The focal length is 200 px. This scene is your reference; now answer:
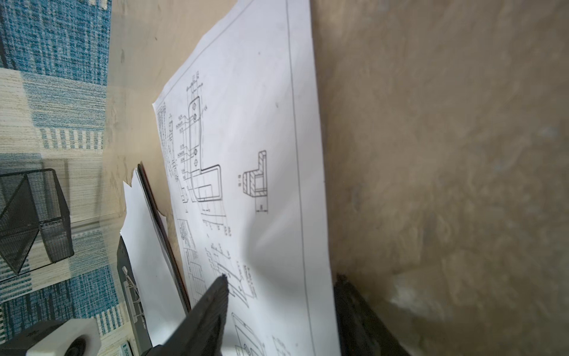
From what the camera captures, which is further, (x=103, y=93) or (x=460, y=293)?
(x=103, y=93)

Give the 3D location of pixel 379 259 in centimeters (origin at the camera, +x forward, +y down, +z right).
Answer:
(8.4, 3.3, 4.1)

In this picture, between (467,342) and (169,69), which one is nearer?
(467,342)

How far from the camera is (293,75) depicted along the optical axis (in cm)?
9.4

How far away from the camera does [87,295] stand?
69.5cm

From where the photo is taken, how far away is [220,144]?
0.434ft

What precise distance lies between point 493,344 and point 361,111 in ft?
0.28

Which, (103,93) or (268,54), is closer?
(268,54)

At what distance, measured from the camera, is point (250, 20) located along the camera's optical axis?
0.345 feet

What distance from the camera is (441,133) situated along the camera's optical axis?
0.214ft

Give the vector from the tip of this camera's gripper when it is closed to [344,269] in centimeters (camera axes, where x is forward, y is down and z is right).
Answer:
(0.1, -0.9, 3.1)

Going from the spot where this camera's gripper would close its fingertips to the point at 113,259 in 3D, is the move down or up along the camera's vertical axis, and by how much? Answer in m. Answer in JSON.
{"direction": "down", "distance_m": 0.199}

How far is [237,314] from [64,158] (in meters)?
0.62

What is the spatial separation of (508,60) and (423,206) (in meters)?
0.04

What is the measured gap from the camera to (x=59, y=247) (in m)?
0.55

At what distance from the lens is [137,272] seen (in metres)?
0.37

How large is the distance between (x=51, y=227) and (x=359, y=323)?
68.1cm

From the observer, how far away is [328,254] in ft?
0.33

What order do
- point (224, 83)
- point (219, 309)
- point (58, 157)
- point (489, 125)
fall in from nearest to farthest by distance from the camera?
1. point (489, 125)
2. point (219, 309)
3. point (224, 83)
4. point (58, 157)

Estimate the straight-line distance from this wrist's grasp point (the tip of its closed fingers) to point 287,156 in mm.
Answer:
60

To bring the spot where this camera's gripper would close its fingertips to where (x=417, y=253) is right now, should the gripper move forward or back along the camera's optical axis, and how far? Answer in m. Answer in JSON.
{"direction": "back", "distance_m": 0.020}

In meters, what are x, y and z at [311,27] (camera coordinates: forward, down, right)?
(0.088, -0.061, 0.013)

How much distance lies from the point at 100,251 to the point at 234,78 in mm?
989

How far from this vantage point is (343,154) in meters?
0.09

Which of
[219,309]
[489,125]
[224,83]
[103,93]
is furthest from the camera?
[103,93]

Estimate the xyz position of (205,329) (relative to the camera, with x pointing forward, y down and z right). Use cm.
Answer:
(6.8, 4.9, -2.6)

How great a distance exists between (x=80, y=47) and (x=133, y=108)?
0.18 meters
